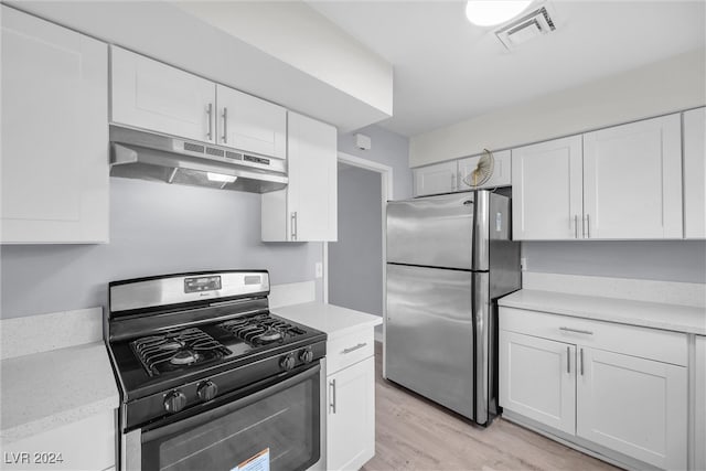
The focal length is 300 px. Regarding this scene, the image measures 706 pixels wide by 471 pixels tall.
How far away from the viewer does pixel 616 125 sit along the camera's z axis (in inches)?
82.4

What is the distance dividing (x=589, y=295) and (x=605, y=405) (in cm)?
89

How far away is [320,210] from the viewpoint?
192 cm

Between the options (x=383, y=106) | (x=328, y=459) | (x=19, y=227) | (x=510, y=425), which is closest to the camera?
(x=19, y=227)

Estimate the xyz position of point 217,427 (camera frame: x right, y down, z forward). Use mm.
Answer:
(-499, 709, 1107)

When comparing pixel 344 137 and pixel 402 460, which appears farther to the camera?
pixel 344 137

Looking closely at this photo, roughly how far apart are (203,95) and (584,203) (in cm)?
257

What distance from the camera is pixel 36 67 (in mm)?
1019

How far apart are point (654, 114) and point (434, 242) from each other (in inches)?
63.6

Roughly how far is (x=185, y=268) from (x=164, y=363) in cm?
65

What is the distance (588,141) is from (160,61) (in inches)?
107

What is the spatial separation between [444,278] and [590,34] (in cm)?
173

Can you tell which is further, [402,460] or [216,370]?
[402,460]

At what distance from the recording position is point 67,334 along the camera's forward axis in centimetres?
128

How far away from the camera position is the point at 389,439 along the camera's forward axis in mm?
2100

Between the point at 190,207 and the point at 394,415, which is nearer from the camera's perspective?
the point at 190,207

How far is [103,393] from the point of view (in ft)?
2.98

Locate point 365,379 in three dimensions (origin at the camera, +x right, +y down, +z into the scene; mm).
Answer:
(73, 836, 1734)

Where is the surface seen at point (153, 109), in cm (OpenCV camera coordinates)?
(-84, -53, 126)

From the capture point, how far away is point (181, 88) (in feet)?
4.42

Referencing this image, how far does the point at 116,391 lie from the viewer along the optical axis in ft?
3.03

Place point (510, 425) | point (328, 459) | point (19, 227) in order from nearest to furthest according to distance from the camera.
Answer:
1. point (19, 227)
2. point (328, 459)
3. point (510, 425)

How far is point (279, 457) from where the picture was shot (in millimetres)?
1309
